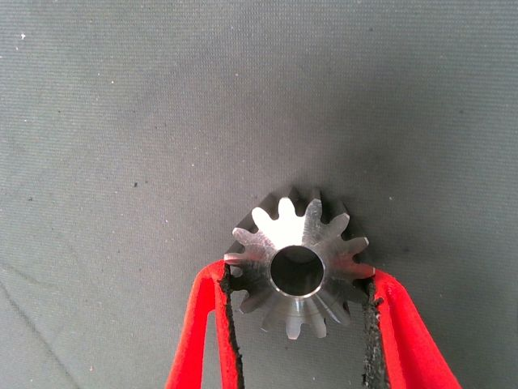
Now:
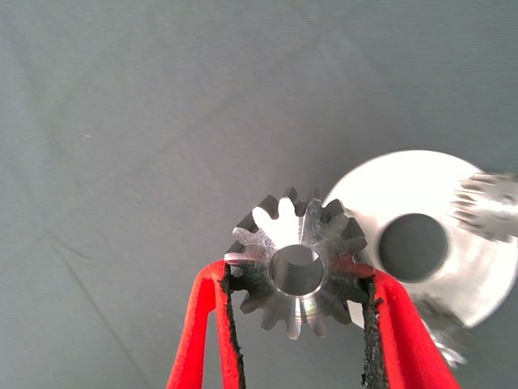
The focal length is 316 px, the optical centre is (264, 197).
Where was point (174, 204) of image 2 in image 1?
[214, 188]
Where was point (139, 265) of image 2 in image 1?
[142, 303]
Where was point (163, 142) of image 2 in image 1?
[193, 46]
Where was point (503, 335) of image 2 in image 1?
out of view
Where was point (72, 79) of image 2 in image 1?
out of view
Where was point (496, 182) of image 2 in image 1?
out of view
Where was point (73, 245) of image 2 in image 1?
[14, 259]
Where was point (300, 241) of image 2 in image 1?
moved
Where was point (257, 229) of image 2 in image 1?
moved
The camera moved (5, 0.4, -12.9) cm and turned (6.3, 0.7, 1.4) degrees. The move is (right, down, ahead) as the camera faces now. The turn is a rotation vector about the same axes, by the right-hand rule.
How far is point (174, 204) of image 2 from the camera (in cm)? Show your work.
In image 1: (214, 188)
Lens distortion: small
Without the rotation = (214, 188) rotated by (-6.3, -0.7, -1.4) degrees = (210, 224)
Parallax in x = 210 - 174 = 36 px
Pixels from centre = 210 - 264 = -54 px
Depth = (focal length * move right - pixels from centre * move ahead) / parallax = (316 * 5 - (-54) * (-12.9)) / 36 = (1580 - 696.6) / 36 = 883.4 / 36 = 24.5 cm
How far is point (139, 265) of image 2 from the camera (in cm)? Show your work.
In image 1: (142, 303)
Lens distortion: small
Without the rotation = (142, 303) rotated by (-6.3, -0.7, -1.4) degrees = (135, 347)
Parallax in y = 347 - 265 = 82 px
Pixels from centre = 347 - 197 = 150 px
Depth = (focal length * move down - pixels from centre * move ahead) / parallax = (316 * 0.4 - 150 * (-12.9)) / 82 = (126.4 - (-1935)) / 82 = 2061.4 / 82 = 25.1 cm
